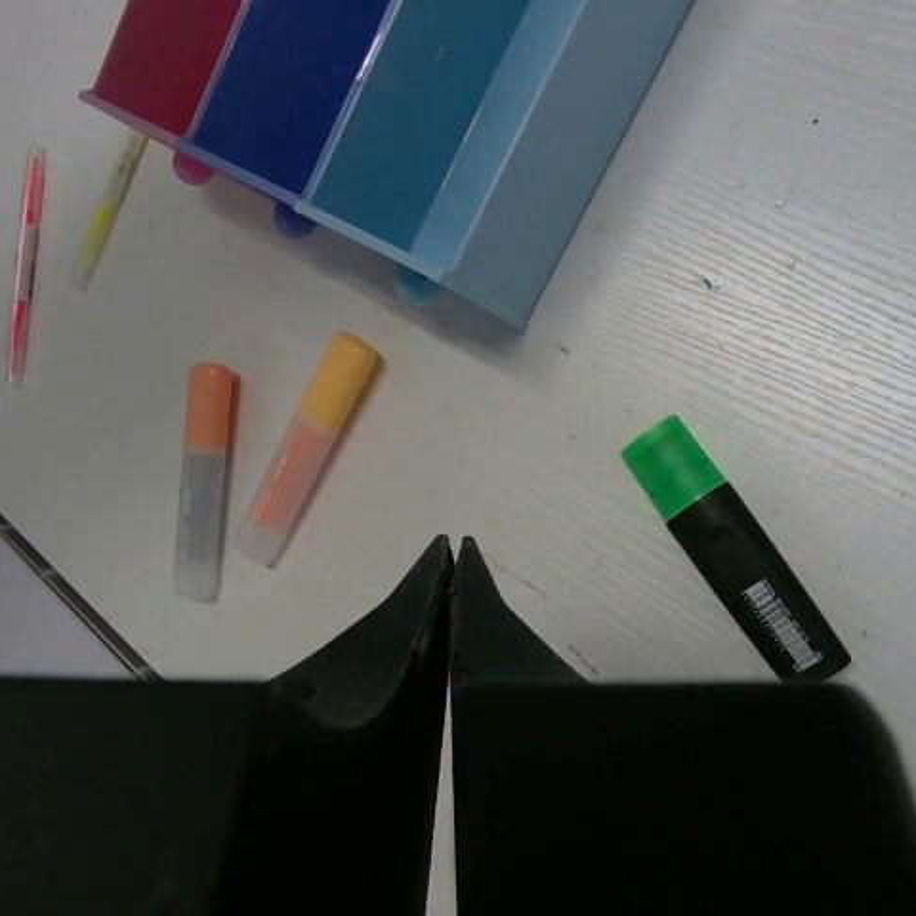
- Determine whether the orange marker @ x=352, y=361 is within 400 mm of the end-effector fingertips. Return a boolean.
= true
